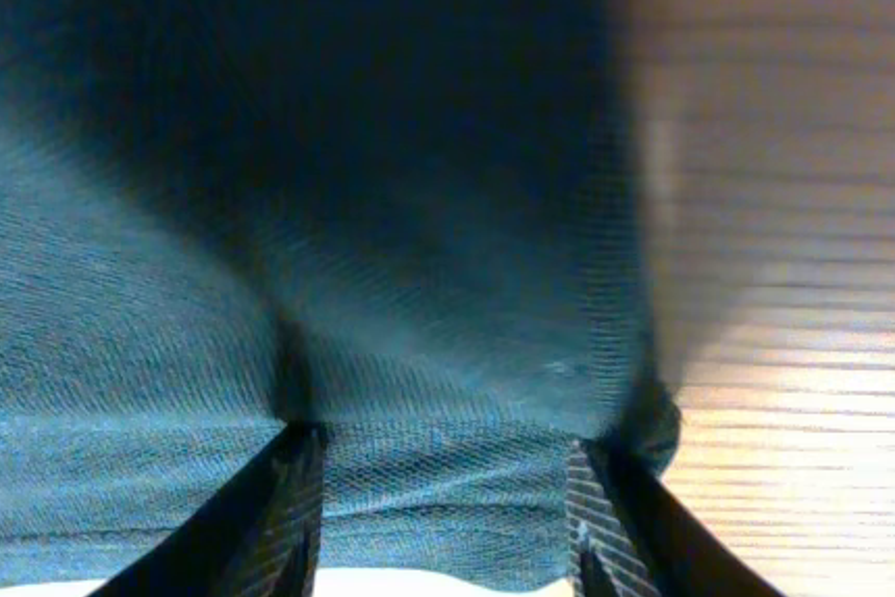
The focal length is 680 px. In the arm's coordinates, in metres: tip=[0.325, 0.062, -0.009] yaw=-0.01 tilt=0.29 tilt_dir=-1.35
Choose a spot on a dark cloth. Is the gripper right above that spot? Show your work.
Dark cloth: pixel (207, 123)
Going straight down, the gripper lands at: (444, 442)
Offset right in the image ≈ -0.022 m
Offset up in the image ≈ 0.055 m
Image right, in the arm's axes = (cos(yaw), sin(yaw)) = (cos(-0.01), sin(-0.01)) = (1.000, -0.010)
Image up, in the arm's axes = (-sin(yaw), cos(yaw)) = (0.010, 1.000)
Move = offset right × image right + offset up × image up = -0.022 × (1.000, -0.010) + 0.055 × (0.010, 1.000) = (-0.021, 0.055) m
Target = tip + move = (0.325, 0.062) + (-0.021, 0.055) = (0.304, 0.117) m
Distance to move = √((-0.021)² + 0.055²) = 0.059 m
Lined up (within 0.02 m)? 0.059 ≥ 0.02, so no
